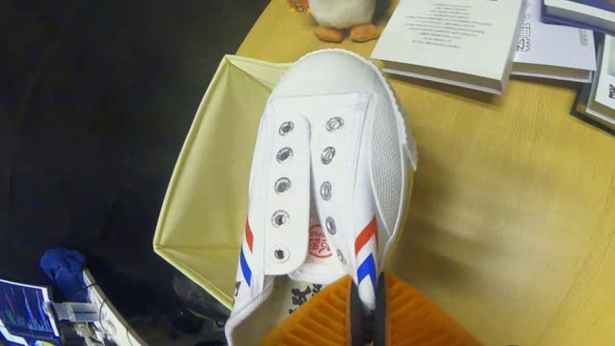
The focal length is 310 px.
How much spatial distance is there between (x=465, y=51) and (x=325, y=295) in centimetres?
31.0

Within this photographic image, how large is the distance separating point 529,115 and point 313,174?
0.324 meters

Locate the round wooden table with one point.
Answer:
(560,228)

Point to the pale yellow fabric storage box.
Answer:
[207,180]

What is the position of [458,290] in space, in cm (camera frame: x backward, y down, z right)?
(-31.2, 16.2, 16.8)

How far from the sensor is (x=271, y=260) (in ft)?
0.451

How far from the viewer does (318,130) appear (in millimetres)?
148

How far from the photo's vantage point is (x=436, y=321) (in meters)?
0.091

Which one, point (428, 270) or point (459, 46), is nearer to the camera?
point (459, 46)

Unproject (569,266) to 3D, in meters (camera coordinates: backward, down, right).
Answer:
(-0.247, 0.132, 0.287)

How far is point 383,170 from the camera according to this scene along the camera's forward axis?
0.442 feet

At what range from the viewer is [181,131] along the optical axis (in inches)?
39.52

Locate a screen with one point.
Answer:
(21, 309)

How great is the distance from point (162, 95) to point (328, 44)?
640 mm

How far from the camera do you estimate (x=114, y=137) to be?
81.9cm

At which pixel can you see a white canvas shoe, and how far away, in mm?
(321, 171), 142 mm

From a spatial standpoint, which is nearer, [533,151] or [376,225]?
[376,225]

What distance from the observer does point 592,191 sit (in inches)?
9.84

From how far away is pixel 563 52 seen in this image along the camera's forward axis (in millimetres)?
237

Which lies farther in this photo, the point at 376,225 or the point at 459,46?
the point at 459,46

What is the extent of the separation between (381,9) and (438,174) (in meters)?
0.328
